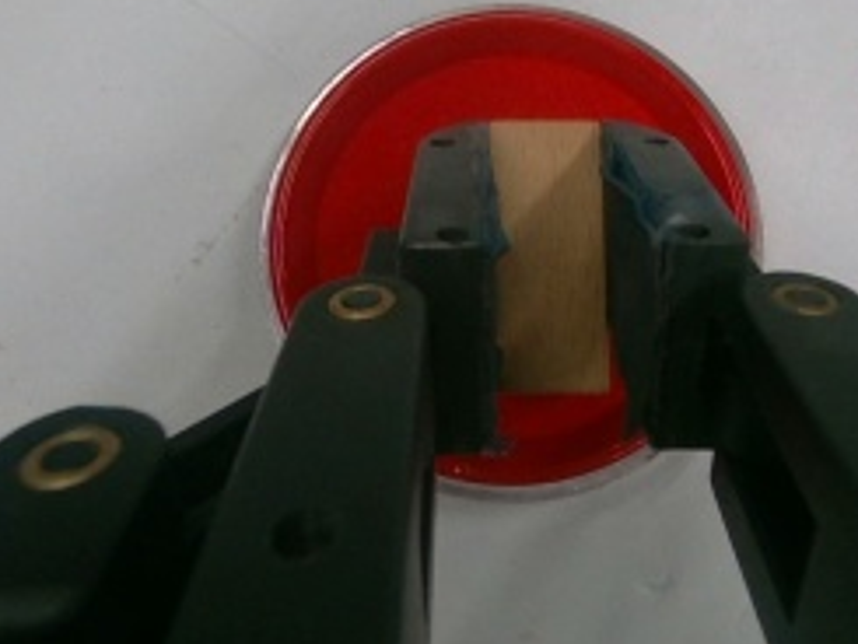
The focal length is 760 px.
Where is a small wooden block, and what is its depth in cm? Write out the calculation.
Pixel: (548, 176)
Endpoints: (545, 125), (555, 391)
Size in pixels = sqrt((555 - 545)^2 + (391 - 125)^2) = 266 px
True size: about 3.4 cm
Distance = focal length * true size / size in pixels = 760 * 3.4 / 266 = 9.7 cm
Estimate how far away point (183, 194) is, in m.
0.136
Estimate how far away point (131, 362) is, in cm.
13.1
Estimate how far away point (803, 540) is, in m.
0.069
